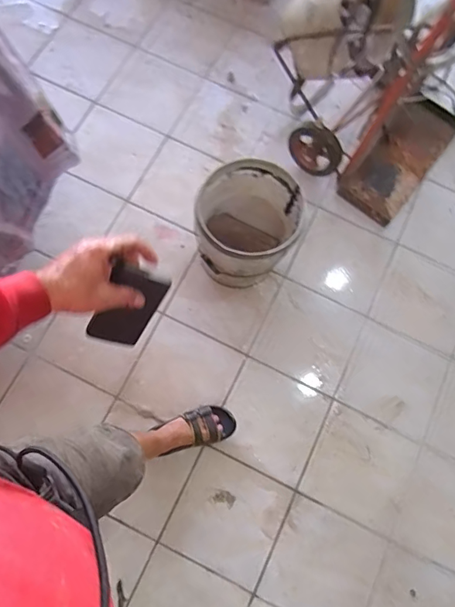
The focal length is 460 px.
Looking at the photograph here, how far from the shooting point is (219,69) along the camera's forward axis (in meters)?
1.748

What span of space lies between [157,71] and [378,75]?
788mm

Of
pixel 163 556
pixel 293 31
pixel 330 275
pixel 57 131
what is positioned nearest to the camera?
pixel 57 131

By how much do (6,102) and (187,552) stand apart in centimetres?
118.9

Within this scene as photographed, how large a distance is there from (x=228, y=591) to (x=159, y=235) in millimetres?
1062

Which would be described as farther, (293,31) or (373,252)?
(373,252)

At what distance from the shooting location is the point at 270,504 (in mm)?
1311

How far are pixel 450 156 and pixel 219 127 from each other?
33.63 inches

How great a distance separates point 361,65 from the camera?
1.375 m

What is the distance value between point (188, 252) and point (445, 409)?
93.9cm

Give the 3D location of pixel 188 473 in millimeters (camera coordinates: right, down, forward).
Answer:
(-114, 490, 1316)

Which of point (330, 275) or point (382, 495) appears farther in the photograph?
point (330, 275)

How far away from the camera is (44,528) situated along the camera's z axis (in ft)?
1.217

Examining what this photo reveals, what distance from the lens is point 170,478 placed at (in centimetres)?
130.4

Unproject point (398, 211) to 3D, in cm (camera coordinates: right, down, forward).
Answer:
(59.3, -31.9, 165.7)

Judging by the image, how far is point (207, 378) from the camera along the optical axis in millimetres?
1394

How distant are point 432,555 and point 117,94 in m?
1.798

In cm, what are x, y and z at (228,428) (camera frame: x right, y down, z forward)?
(0.1, 35.6, 131.1)

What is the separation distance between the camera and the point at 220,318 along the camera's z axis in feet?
4.800

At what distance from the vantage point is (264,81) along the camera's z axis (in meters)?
1.799

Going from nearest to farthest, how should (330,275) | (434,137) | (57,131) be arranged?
(57,131)
(330,275)
(434,137)

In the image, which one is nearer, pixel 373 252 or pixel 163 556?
pixel 163 556

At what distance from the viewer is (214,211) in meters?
1.407
